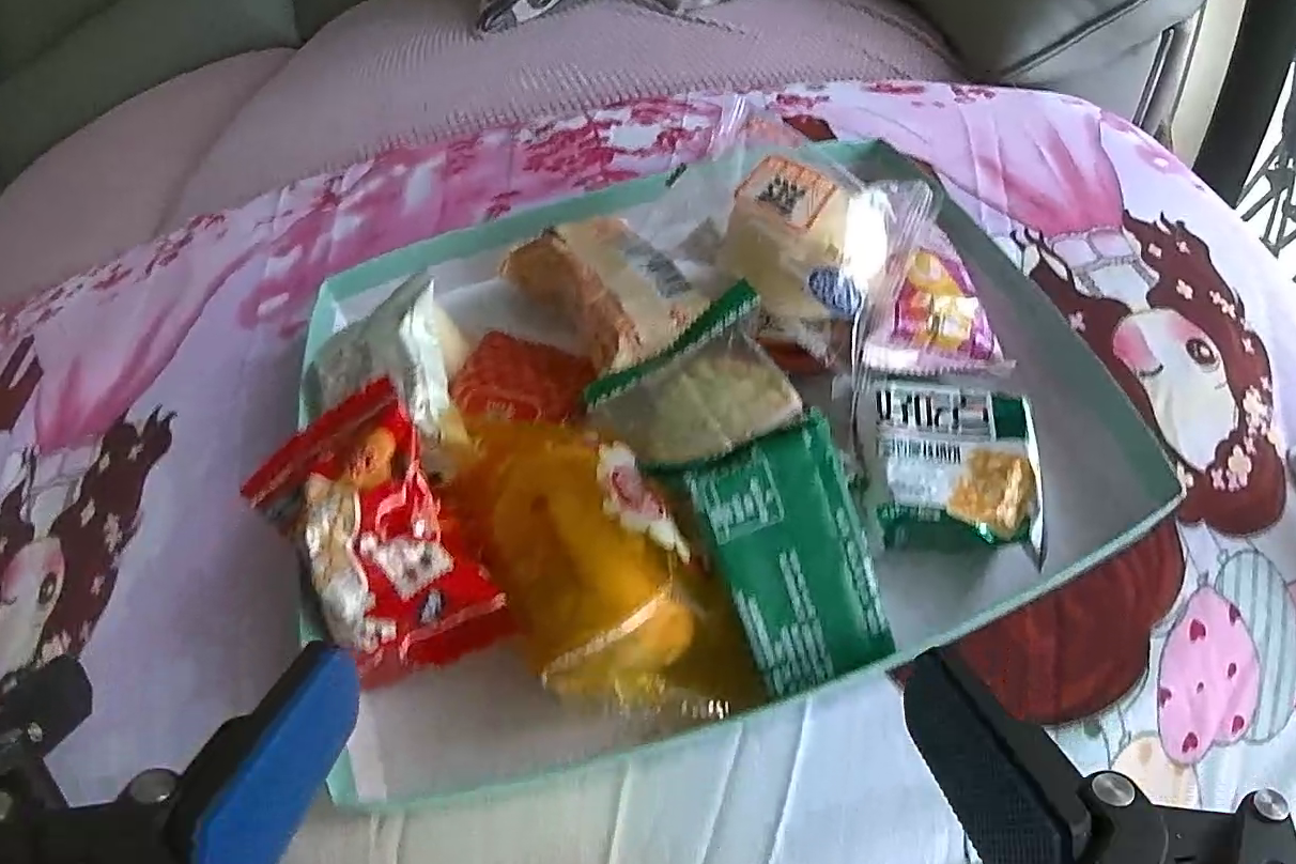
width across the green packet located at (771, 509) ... 40 mm
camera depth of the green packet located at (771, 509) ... 168 mm
